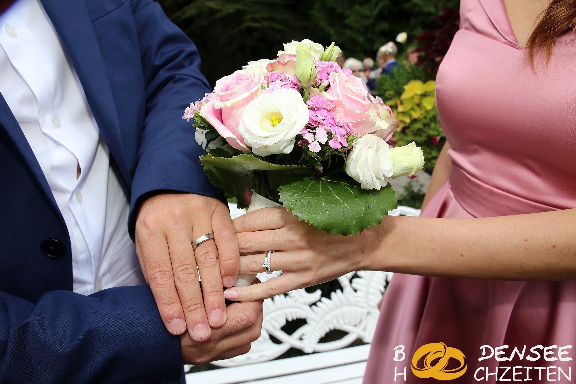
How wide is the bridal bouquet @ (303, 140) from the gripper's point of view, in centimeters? 22
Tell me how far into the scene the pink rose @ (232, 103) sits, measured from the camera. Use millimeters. 461
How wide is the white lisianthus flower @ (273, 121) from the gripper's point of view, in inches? 3
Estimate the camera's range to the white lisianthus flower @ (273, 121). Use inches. 18
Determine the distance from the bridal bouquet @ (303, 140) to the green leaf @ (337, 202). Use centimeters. 7
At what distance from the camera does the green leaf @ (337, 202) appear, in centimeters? 46
